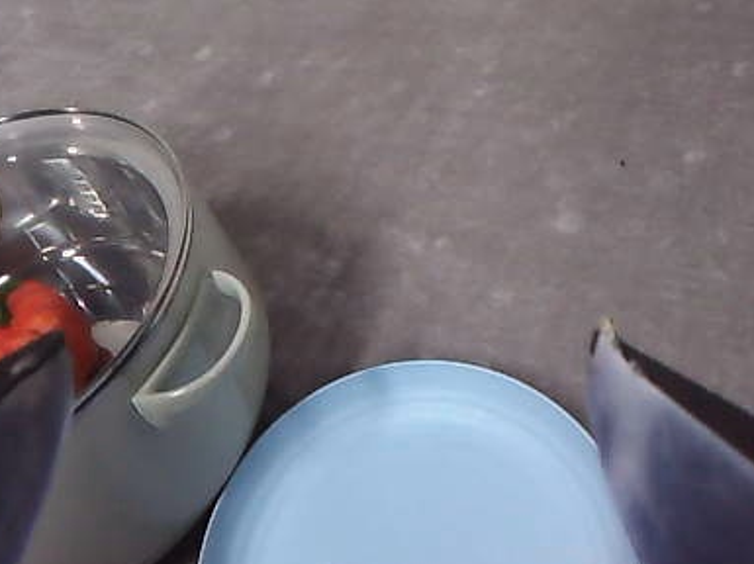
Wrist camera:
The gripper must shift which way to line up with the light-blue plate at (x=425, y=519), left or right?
right
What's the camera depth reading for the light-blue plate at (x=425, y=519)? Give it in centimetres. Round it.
43
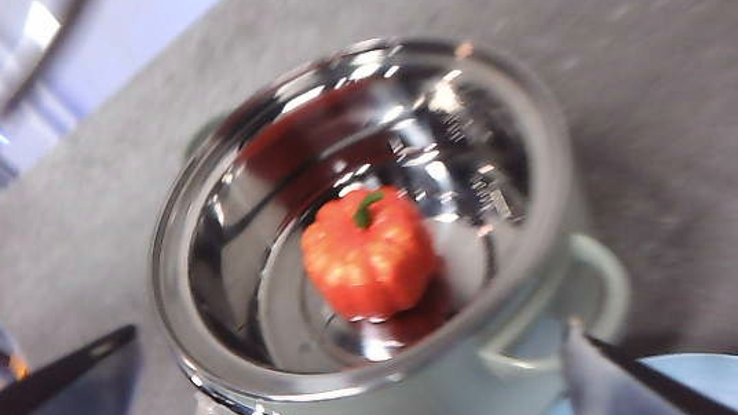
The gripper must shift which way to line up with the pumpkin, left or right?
right
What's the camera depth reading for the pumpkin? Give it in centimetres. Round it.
35
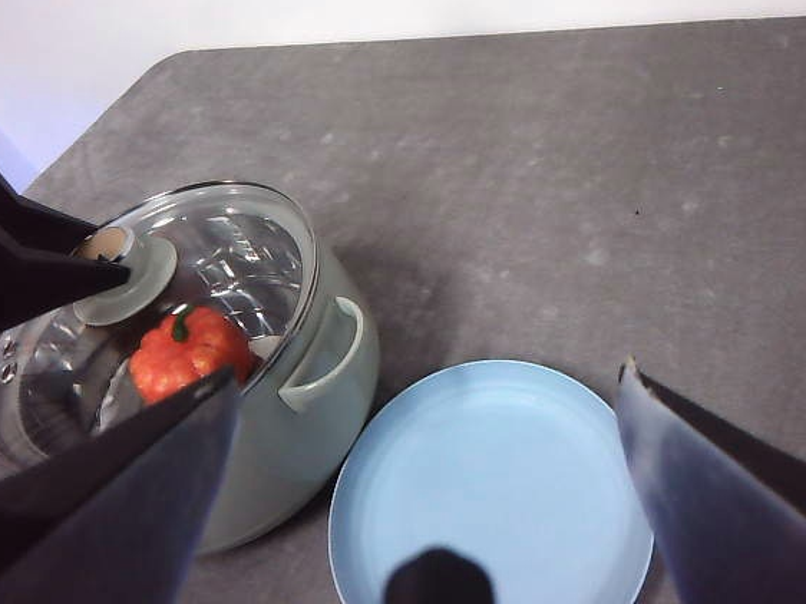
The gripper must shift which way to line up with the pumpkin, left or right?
left
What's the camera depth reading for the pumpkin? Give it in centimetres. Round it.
44
